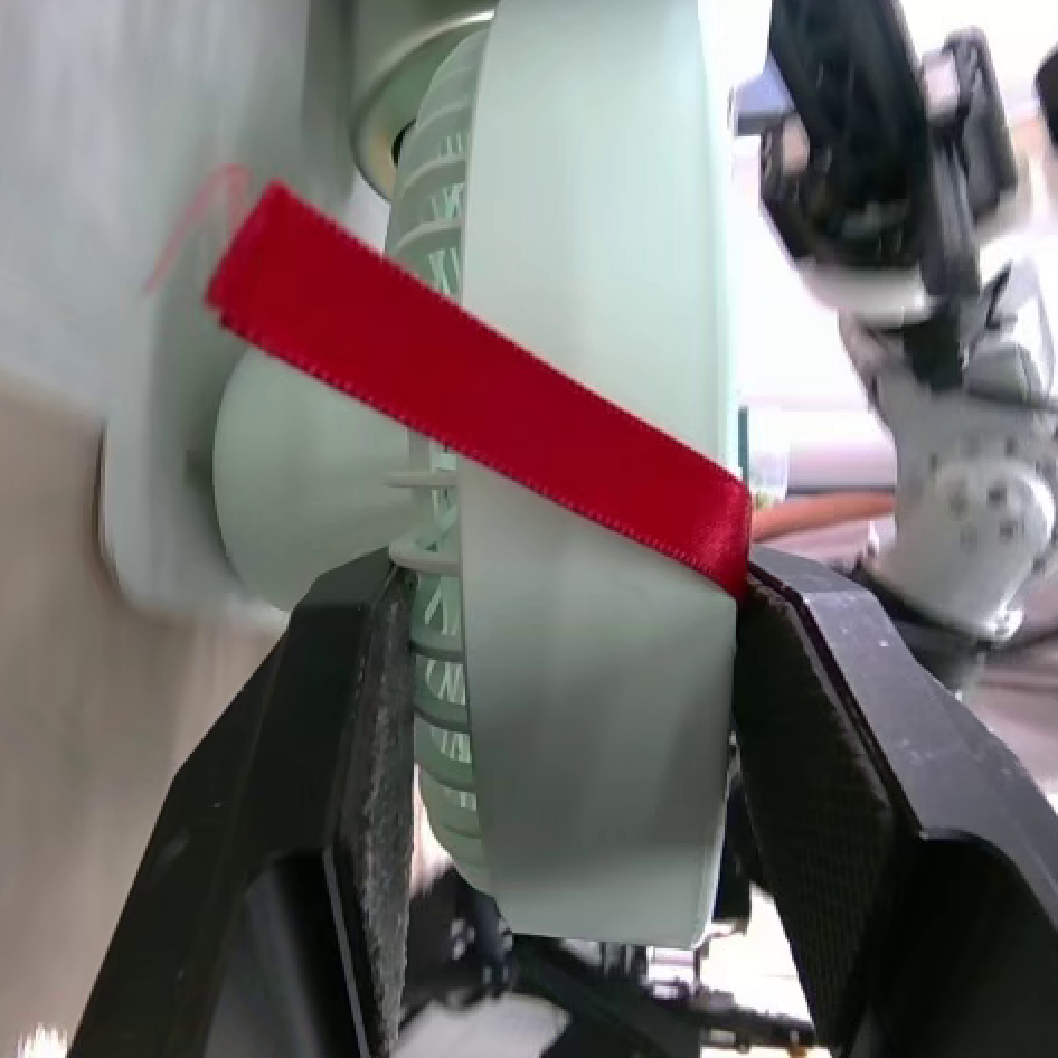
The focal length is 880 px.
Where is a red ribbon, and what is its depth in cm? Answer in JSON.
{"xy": [300, 287], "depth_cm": 6.2}
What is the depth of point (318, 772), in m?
0.06
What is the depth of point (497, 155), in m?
0.08
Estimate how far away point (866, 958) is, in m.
0.06
